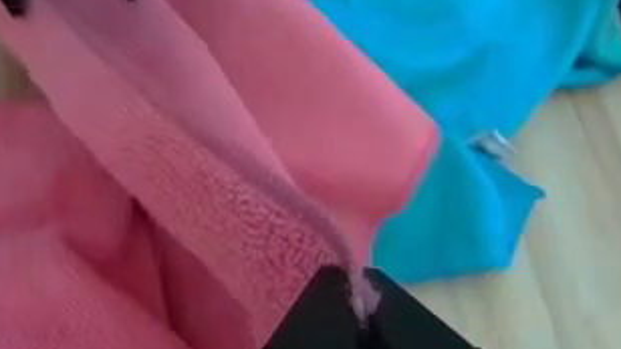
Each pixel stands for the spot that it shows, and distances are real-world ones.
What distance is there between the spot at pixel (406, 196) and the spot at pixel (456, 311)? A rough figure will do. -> around 4 inches
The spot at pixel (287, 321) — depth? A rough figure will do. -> around 3 inches
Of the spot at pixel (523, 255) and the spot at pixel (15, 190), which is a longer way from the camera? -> the spot at pixel (523, 255)
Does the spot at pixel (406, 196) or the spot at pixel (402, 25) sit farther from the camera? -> the spot at pixel (402, 25)
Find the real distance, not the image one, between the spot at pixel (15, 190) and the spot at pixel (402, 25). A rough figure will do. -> around 8 inches
